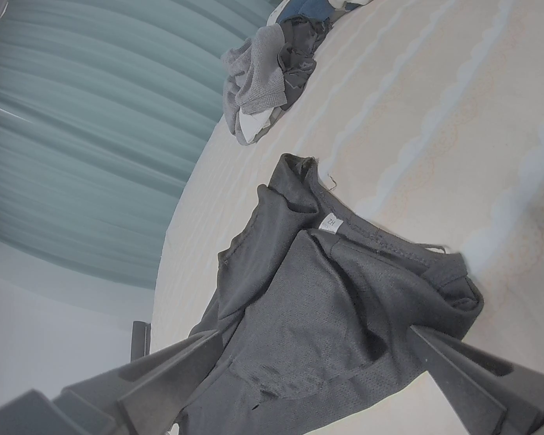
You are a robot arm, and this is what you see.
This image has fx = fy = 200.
So how far is the spot at pixel column 476, row 334 from the spot at pixel column 313, row 306, in inches? Answer in JSON. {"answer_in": 4.0}
What's the camera's distance to the spot at pixel column 466, row 182, in inches? Answer in JSON. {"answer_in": 3.2}
camera to the spot at pixel column 391, row 316 distance pls
Answer in inches. Answer in JSON. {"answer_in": 3.5}
